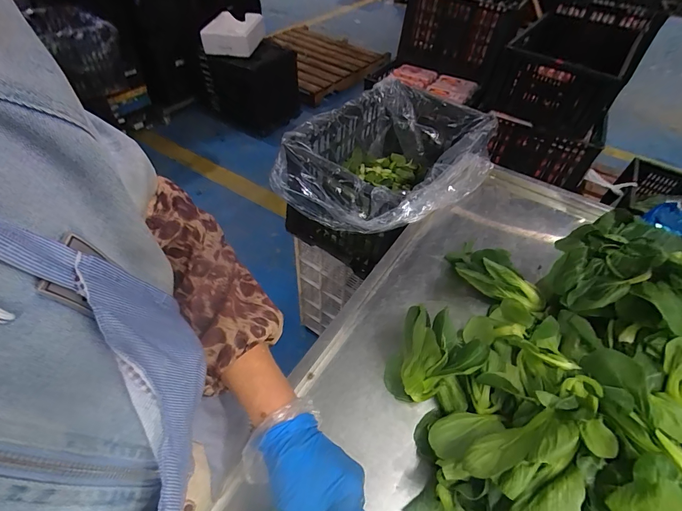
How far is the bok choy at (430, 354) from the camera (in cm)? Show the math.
Edge pixels: (452, 324), (390, 392)
Physical size ≈ 12.1 cm
Size in the image = √((452 − 390)² + (392 − 324)²) = 92 px
Focal length ≈ 350 px
Distance from the camera = focal length × physical size / size in the image = 350 × 12.1 / 92 = 46.0 cm
